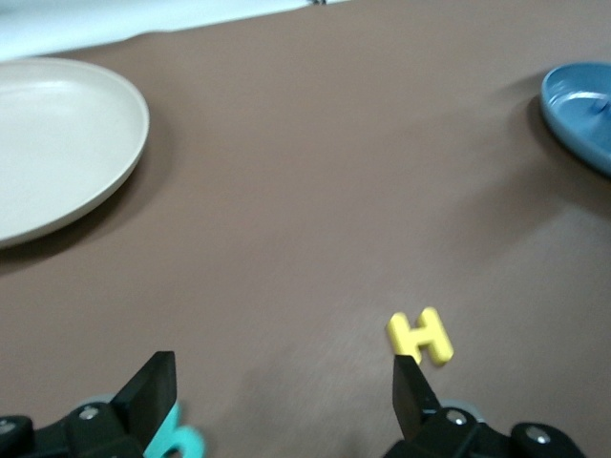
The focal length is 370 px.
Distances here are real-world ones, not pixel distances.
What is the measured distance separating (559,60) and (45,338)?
1.939 feet

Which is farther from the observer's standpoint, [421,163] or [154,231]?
[421,163]

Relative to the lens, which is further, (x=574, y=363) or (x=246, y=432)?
(x=574, y=363)

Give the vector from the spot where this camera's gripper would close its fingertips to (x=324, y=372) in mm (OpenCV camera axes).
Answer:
(19, 14, 39)

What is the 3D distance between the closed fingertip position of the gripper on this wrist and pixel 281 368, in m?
0.04

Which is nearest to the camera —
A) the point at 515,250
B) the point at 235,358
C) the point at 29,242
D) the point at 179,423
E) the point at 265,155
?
the point at 179,423

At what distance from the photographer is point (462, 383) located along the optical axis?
0.675 feet

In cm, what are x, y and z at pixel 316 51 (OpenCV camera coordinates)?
(0.9, -20.6, 41.7)

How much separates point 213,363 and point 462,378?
0.14 m

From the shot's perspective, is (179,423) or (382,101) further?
(382,101)

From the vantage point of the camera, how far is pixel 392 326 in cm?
21.5

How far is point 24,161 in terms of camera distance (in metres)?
0.27

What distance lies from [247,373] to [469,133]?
0.29m

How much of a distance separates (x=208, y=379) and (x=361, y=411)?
0.08m

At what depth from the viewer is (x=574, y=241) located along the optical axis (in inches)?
10.91

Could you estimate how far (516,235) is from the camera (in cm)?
27.7

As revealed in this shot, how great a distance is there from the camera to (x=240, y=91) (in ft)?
1.17

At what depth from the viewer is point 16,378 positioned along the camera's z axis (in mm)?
188

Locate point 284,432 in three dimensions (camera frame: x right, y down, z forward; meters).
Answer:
(-0.012, 0.100, 0.183)

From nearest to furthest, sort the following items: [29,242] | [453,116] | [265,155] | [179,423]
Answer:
[179,423]
[29,242]
[265,155]
[453,116]

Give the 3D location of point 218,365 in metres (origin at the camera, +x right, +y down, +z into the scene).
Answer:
(-0.049, 0.072, 0.200)

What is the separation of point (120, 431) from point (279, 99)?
317 mm

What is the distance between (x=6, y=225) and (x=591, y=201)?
438 millimetres

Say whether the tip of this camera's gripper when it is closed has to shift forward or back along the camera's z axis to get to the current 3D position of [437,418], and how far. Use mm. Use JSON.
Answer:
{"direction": "back", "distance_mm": 59}

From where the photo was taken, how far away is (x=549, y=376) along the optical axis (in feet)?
0.70

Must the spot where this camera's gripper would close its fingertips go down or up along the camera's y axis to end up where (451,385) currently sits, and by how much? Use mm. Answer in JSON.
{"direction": "down", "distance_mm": 23}

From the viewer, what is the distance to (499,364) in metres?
0.21
